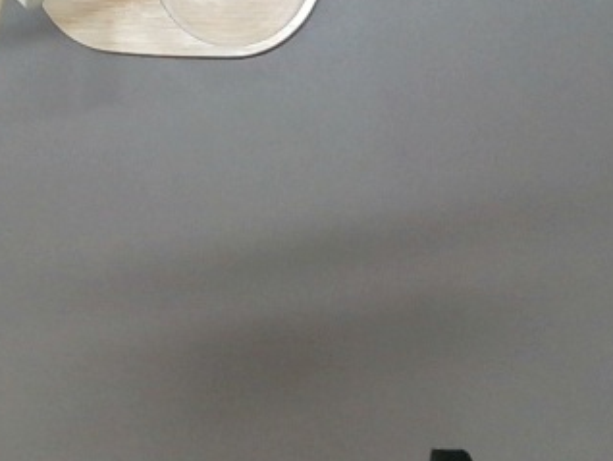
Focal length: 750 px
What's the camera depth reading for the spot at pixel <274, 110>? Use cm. Approx. 55.9 cm
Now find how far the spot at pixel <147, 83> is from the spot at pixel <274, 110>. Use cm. Approx. 9.8 cm
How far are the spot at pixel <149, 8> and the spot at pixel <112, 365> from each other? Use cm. Approx. 28.0 cm
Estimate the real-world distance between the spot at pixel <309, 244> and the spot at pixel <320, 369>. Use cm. Approx. 10.0 cm
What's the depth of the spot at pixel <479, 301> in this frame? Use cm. Approx. 58.8 cm
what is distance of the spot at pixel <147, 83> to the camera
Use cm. Approx. 55.3 cm
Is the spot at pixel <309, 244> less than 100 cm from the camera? Yes
